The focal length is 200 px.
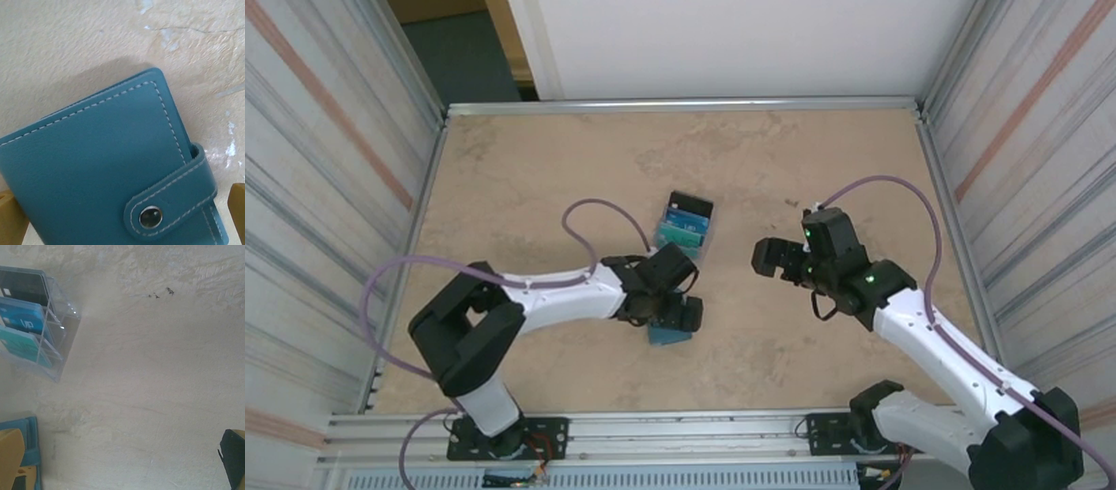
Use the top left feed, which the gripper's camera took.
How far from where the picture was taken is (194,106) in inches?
3.87

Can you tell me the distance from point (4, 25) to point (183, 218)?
0.349ft

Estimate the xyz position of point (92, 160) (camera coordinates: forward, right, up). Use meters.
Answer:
(0.074, -0.011, -0.014)

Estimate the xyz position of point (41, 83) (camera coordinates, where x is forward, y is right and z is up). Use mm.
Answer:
(88, -36, 17)

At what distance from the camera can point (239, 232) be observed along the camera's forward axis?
0.277 feet

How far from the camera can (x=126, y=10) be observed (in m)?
0.09

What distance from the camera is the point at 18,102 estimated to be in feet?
0.29

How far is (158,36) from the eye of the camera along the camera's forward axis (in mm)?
90

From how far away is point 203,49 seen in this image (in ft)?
0.31

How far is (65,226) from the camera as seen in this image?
0.07 metres

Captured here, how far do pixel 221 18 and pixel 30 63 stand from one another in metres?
0.09

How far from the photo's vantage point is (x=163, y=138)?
7.6 cm

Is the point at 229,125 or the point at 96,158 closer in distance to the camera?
the point at 96,158

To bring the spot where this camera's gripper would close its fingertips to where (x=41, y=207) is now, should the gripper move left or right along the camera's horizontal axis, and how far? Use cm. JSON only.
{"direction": "left", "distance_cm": 3.3}

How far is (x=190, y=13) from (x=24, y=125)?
91mm

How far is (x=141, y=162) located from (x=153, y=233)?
2.8 centimetres

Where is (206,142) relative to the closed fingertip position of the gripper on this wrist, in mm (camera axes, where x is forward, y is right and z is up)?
(9, 41, 23)

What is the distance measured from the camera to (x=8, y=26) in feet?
0.27

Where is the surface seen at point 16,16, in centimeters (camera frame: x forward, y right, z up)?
(8.2, -4.4, 4.4)

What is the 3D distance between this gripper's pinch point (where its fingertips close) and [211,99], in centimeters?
6.2

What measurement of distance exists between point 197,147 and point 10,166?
0.241 ft

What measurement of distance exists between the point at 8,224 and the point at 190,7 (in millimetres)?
122

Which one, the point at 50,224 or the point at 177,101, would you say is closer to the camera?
the point at 50,224
